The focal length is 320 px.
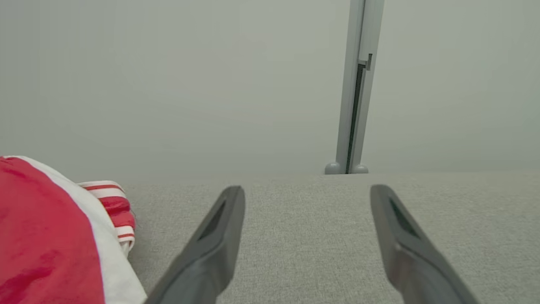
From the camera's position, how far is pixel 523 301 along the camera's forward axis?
0.714 feet

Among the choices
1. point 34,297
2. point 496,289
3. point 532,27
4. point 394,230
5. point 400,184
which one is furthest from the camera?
point 532,27

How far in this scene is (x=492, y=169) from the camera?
2.507 feet

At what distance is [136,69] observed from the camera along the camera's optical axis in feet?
2.224

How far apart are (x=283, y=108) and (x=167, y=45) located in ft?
0.859

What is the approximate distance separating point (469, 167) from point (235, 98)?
24.20 inches

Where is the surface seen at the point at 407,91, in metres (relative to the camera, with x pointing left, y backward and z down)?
(-0.311, -0.690, -0.137)

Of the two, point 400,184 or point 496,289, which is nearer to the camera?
point 496,289

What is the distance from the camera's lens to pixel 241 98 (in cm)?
70.5

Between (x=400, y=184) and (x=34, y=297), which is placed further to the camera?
(x=400, y=184)

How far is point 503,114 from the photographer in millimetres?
707

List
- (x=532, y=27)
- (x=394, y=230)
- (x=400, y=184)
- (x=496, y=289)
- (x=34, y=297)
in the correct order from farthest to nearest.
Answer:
1. (x=532, y=27)
2. (x=400, y=184)
3. (x=496, y=289)
4. (x=34, y=297)
5. (x=394, y=230)

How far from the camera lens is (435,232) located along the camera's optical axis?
0.983 feet

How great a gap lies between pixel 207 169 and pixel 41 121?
13.70 inches

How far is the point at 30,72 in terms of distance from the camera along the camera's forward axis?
0.673m

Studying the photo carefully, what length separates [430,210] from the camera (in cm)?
34.3

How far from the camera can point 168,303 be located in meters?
0.066

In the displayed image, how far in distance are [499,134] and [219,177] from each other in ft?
2.322

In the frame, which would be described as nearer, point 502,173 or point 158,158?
point 502,173

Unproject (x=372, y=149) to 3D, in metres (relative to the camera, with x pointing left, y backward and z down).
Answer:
(-0.248, -0.746, -0.007)

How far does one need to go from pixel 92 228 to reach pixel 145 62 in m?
0.516

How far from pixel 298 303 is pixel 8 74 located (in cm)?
73.8

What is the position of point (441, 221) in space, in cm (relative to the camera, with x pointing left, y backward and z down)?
(-18.8, -32.1, 7.7)
